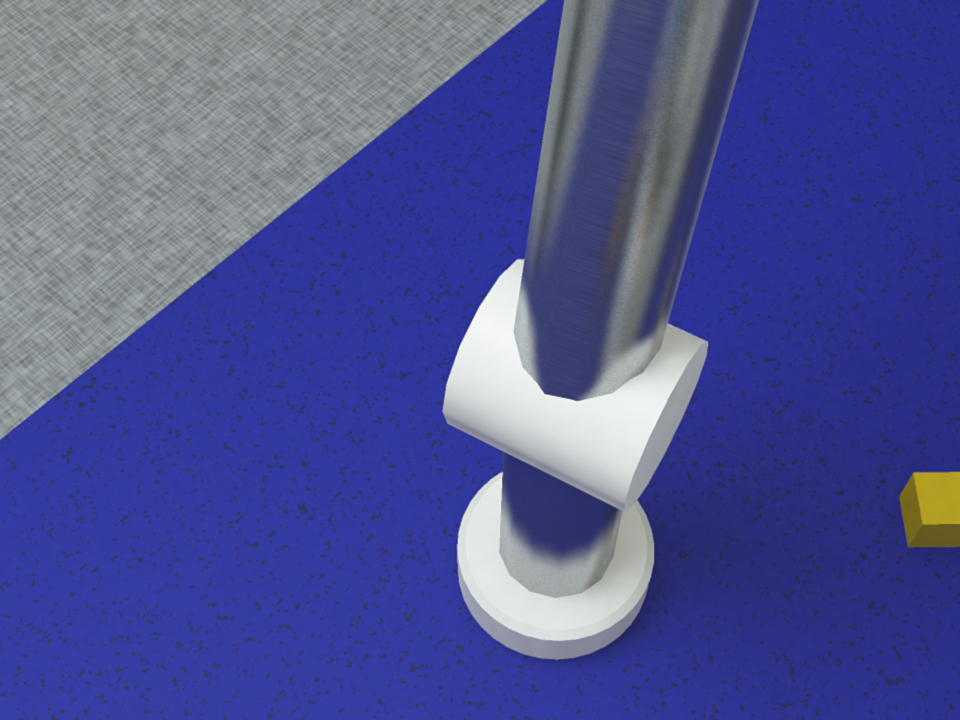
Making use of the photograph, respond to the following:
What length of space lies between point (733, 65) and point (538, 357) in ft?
0.486

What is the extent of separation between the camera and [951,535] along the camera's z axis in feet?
2.505

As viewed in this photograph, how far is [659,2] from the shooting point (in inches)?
16.33

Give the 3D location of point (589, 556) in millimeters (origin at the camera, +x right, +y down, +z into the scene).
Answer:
(51, 91, 687)

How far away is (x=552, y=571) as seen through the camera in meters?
0.696

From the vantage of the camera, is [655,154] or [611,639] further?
[611,639]

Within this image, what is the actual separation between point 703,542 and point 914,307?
0.647ft

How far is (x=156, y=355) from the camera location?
2.732 ft

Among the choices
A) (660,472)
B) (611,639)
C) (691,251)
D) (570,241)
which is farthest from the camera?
(691,251)

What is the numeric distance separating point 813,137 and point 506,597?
37.1 centimetres

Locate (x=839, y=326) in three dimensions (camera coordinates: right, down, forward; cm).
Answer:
(20.5, -1.9, 84.5)

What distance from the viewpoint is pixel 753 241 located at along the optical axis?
87.4 centimetres

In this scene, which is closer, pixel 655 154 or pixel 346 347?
pixel 655 154

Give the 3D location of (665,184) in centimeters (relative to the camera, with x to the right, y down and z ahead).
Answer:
(5.9, -5.6, 47.2)

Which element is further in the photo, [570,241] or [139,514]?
[139,514]

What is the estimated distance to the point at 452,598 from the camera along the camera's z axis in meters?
0.760

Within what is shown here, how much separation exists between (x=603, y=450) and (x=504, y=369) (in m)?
0.049

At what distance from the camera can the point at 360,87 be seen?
2153mm

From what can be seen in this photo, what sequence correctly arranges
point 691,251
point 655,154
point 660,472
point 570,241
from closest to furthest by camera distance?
point 655,154, point 570,241, point 660,472, point 691,251

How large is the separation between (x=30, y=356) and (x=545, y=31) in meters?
1.167

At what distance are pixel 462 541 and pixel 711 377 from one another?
7.17 inches

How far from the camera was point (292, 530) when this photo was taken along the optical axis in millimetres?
779

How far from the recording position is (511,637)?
2.391 feet
